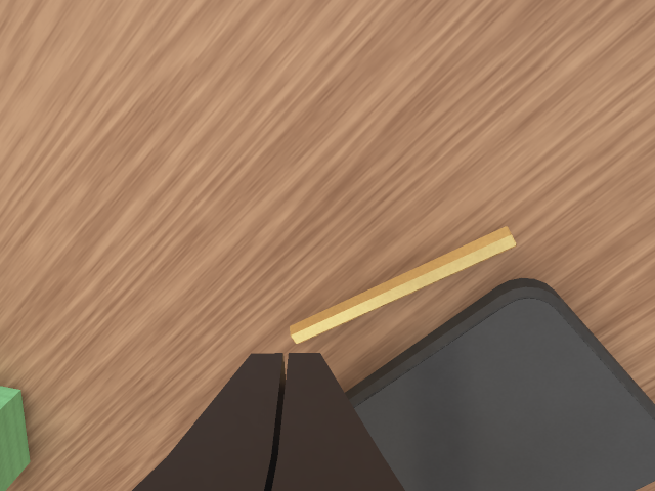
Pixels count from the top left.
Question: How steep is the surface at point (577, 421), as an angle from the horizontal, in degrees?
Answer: 0

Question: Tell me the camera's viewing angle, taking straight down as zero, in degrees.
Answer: 23

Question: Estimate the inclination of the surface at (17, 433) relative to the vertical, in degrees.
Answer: 0

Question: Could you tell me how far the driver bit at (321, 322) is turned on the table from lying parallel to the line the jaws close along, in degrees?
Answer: 30

